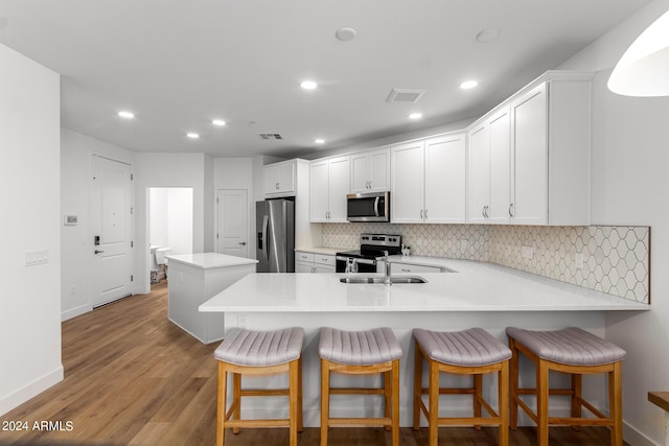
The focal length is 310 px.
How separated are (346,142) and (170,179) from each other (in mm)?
3213

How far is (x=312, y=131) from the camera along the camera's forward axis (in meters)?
4.20

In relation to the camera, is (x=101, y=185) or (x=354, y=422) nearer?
(x=354, y=422)

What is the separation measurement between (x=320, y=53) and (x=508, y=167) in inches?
68.7

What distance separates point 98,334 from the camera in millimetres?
3676

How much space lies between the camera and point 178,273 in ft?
12.6

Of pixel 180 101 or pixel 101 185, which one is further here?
pixel 101 185

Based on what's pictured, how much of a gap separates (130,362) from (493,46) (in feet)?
13.4

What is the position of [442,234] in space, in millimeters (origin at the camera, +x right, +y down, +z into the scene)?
(1389, 148, 3975)

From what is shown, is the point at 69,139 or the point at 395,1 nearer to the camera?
the point at 395,1

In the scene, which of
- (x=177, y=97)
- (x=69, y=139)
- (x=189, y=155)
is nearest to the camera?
(x=177, y=97)

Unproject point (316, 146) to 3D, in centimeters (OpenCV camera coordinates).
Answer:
(-30, -126, 512)

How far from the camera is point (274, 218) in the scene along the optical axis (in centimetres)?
509

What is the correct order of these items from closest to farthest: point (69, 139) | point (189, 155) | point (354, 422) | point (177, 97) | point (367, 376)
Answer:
point (354, 422) → point (367, 376) → point (177, 97) → point (69, 139) → point (189, 155)

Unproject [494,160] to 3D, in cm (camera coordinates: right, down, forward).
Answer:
(143, -56, 276)

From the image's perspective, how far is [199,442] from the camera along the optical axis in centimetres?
190

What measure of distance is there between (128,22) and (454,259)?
375 cm

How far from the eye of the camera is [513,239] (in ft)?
10.2

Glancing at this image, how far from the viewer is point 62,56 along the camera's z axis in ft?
7.48

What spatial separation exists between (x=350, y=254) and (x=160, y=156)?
3.90m

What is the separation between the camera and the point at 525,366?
2072 mm

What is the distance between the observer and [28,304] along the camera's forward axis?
2.32 m

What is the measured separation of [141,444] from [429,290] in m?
2.03
